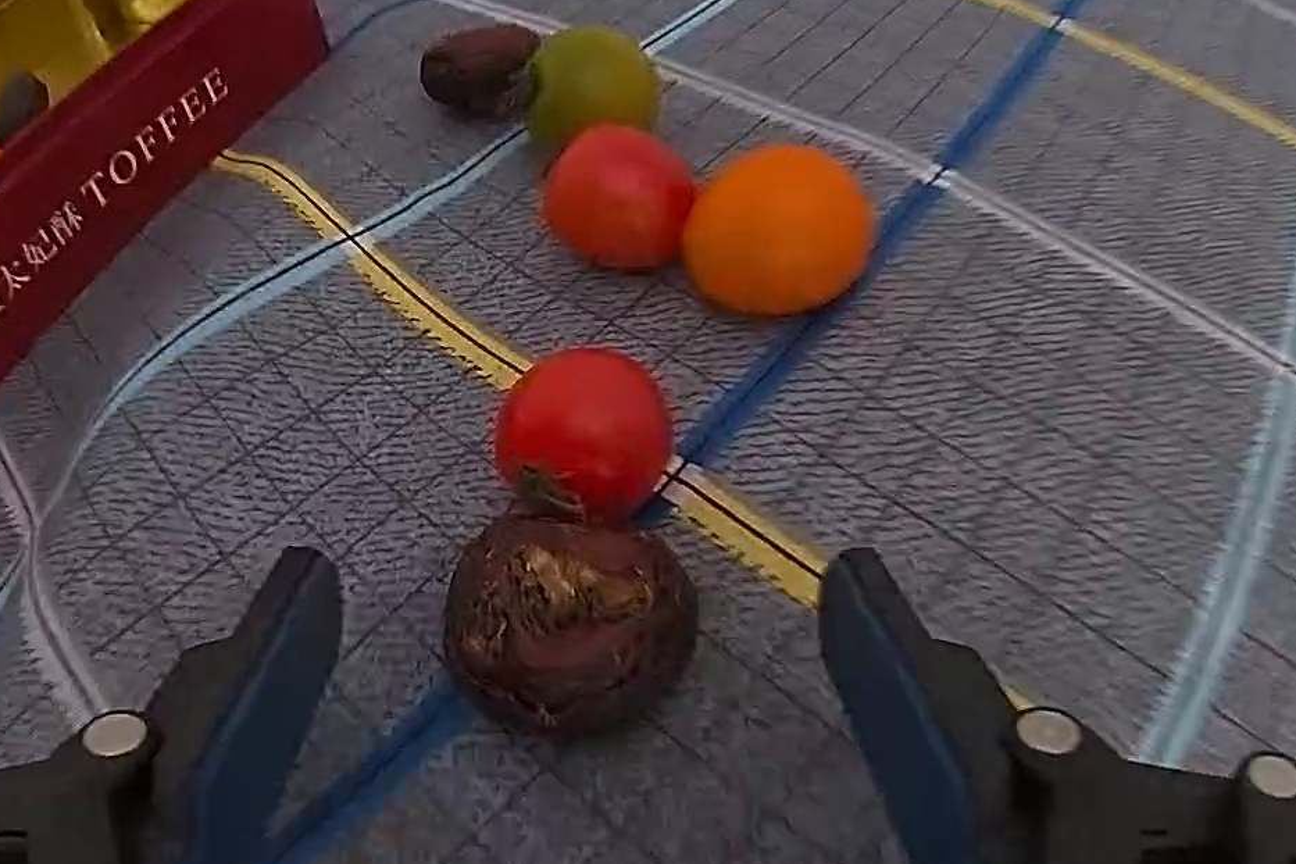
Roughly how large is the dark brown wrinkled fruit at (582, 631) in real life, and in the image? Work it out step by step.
Physical size ≈ 3.8 cm
Edge pixels: (447, 611), (694, 648)
Apparent size = sqrt((694 - 447)^2 + (648 - 611)^2) = 250 px
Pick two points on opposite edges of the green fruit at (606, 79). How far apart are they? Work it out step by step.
Physical size ≈ 3.1 cm
Edge pixels: (532, 96), (653, 69)
Apparent size = sqrt((653 - 532)^2 + (96 - 69)^2) = 124 px
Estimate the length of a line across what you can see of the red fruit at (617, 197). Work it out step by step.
Physical size ≈ 3.1 cm
Edge pixels: (599, 264), (636, 128)
Apparent size = sqrt((636 - 599)^2 + (264 - 128)^2) = 141 px
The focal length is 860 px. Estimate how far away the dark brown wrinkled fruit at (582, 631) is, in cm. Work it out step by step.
Depth = focal length * physical size / apparent size = 860 * 3.8 / 250 = 13.1 cm
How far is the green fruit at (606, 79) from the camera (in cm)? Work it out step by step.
Depth = focal length * physical size / apparent size = 860 * 3.1 / 124 = 21.5 cm
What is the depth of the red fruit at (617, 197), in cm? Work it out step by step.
Depth = focal length * physical size / apparent size = 860 * 3.1 / 141 = 18.9 cm
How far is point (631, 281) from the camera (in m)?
0.19
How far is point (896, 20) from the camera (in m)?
0.26
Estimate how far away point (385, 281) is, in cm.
20.3
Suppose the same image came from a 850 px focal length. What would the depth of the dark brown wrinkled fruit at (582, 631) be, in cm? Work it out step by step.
Depth = focal length * physical size / apparent size = 850 * 3.8 / 250 = 12.9 cm
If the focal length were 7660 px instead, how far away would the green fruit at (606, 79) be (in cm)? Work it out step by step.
Depth = focal length * physical size / apparent size = 7660 * 3.1 / 124 = 191.5 cm
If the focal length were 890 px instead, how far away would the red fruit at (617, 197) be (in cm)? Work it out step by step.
Depth = focal length * physical size / apparent size = 890 * 3.1 / 141 = 19.6 cm
